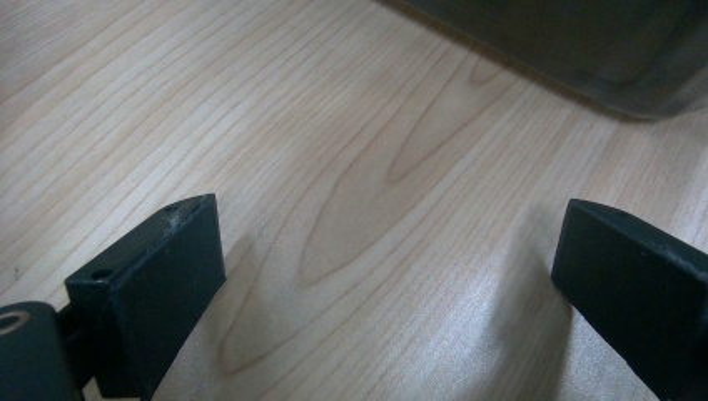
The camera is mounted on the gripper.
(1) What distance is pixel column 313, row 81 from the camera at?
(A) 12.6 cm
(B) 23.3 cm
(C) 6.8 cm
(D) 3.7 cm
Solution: (A) 12.6 cm
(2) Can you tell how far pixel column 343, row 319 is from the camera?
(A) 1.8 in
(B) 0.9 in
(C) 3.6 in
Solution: (C) 3.6 in
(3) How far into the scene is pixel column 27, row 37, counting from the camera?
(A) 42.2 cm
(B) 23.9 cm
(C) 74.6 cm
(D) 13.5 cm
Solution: (D) 13.5 cm
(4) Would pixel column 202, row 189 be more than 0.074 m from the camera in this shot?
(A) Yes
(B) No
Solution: (A) Yes
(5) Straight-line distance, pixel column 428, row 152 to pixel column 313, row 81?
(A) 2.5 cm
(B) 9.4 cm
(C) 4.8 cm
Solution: (C) 4.8 cm
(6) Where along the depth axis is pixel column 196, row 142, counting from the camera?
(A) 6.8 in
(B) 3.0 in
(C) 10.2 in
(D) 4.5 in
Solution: (D) 4.5 in
